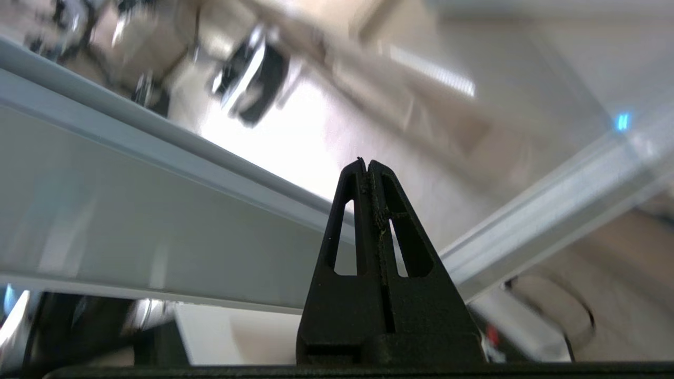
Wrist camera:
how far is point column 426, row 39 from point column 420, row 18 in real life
About 4.3 cm apart.
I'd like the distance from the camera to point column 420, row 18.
Estimated at 52.1 cm.
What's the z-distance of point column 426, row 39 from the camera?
It's roughly 50.4 cm from the lens.
